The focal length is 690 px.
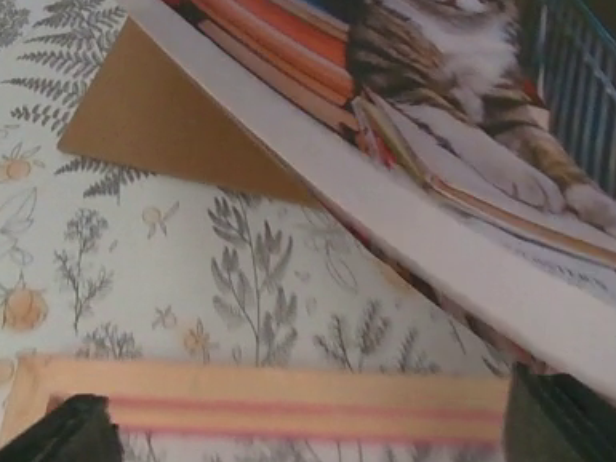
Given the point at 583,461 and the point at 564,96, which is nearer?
the point at 583,461

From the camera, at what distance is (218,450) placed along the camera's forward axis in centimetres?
25.4

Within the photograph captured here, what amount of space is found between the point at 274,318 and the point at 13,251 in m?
0.114

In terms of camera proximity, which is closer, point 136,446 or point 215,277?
point 136,446

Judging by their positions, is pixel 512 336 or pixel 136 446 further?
pixel 512 336

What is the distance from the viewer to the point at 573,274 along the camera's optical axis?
30.7cm

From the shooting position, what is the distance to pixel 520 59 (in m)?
0.376

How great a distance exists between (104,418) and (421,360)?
0.205 metres

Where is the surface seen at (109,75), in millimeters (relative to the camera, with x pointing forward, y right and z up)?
(344, -101, 79)

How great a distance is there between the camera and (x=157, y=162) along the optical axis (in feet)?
1.042

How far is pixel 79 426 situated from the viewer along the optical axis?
81 millimetres

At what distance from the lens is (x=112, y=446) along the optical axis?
0.094m

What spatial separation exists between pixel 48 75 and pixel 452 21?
22.3 cm

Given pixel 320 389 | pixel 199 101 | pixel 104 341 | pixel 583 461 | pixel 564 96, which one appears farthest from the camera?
pixel 564 96

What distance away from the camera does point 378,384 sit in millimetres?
254

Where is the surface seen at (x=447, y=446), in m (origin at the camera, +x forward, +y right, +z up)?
(0.263, 0.052, -0.080)

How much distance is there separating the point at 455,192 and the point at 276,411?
0.448 ft

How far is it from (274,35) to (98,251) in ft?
0.503

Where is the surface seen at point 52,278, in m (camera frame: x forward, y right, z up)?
(0.283, -0.106, -0.019)

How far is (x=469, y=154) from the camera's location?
0.335 meters

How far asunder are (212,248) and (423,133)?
0.120m

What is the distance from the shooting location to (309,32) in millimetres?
370

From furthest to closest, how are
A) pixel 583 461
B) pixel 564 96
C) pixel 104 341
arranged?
pixel 564 96 → pixel 104 341 → pixel 583 461
